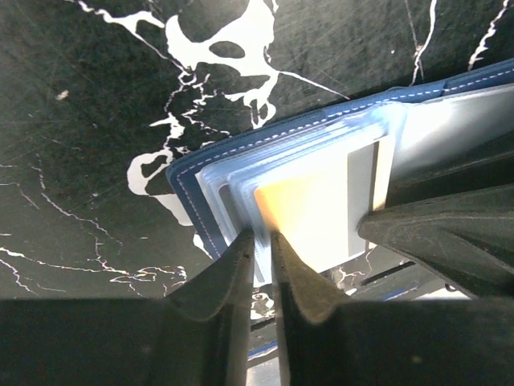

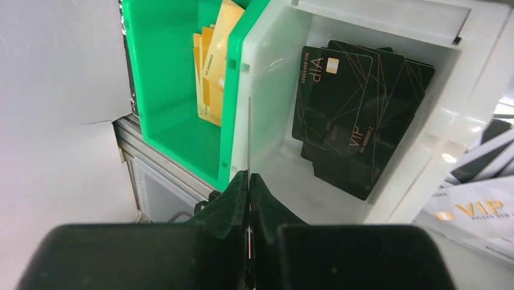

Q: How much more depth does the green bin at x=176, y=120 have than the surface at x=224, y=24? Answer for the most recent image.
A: roughly 7.7 cm
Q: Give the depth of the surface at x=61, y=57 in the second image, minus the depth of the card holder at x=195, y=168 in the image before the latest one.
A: 23.0 cm
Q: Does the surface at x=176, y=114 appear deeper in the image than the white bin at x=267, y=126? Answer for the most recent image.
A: yes
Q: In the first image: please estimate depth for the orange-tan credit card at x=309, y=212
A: roughly 14.0 cm
